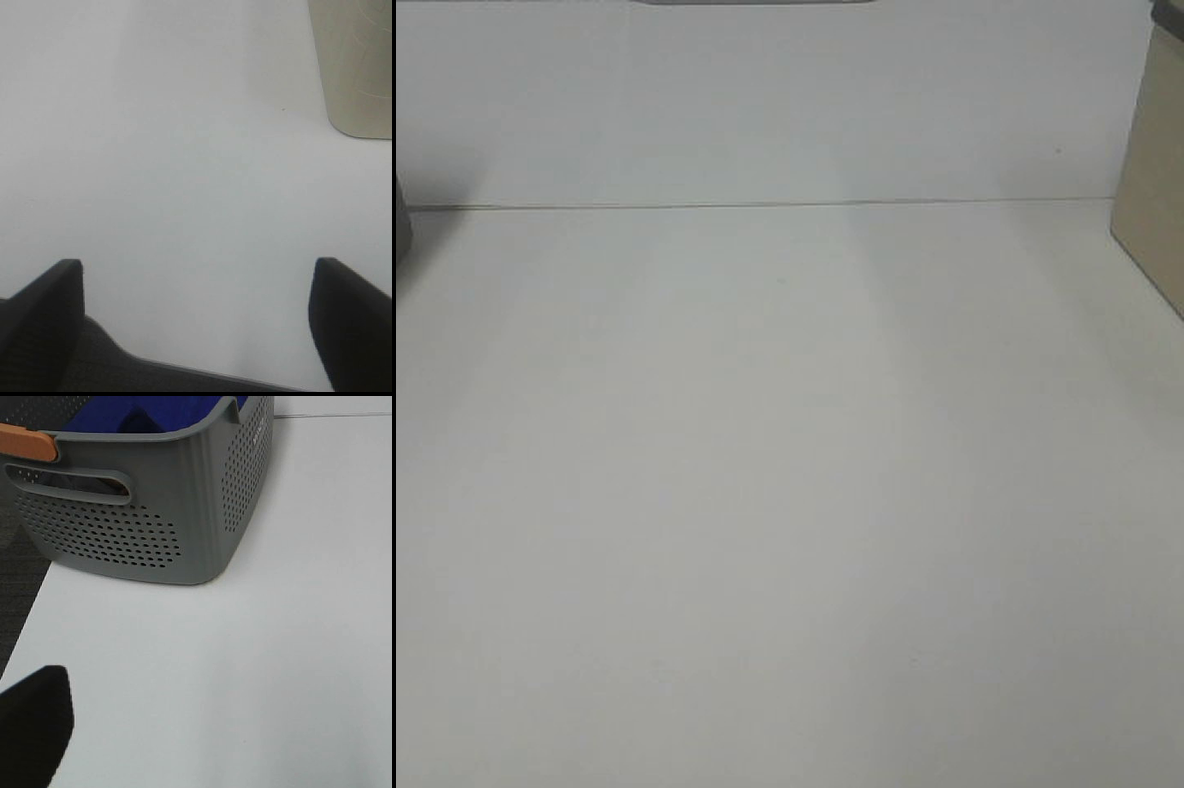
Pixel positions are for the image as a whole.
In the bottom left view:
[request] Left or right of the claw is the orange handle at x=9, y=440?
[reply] Left.
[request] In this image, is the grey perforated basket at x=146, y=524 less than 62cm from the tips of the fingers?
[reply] Yes.
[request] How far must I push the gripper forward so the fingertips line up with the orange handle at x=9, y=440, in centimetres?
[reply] Approximately 25.3cm.
